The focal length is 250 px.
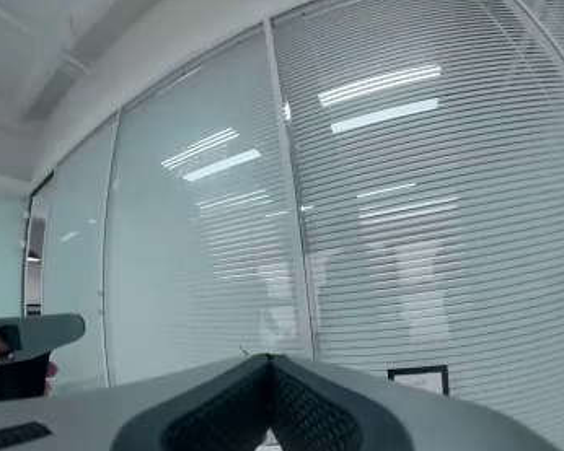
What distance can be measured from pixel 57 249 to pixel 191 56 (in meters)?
1.652

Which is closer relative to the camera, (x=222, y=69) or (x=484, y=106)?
(x=484, y=106)

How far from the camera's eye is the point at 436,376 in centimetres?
50.0

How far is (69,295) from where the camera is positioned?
4.180ft

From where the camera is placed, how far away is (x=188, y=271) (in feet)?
3.002

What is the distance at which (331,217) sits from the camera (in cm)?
74.2

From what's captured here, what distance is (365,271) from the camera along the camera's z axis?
2.199 ft

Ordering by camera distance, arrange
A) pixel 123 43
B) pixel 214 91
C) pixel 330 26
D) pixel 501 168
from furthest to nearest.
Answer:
pixel 123 43 > pixel 214 91 > pixel 330 26 > pixel 501 168

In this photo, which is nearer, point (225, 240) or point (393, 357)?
point (393, 357)

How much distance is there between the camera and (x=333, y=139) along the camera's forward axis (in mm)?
794

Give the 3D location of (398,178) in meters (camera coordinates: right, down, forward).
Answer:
(0.344, -0.142, 0.684)

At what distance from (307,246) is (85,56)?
10.610 feet

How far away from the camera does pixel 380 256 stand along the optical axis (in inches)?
26.09

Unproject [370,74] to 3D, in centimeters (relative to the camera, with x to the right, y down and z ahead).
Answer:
(31.9, -54.8, 78.7)

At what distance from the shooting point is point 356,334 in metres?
0.643

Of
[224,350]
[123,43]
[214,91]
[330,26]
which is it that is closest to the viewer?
[224,350]

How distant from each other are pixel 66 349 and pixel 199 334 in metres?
1.284

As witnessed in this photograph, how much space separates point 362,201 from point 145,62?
5.884ft

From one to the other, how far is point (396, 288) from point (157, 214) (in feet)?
3.303

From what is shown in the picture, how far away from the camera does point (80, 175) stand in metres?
1.497

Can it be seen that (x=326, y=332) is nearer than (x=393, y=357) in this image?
No

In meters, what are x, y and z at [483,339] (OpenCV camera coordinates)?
(0.534, 0.295, 0.504)

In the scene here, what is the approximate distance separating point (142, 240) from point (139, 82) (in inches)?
45.15
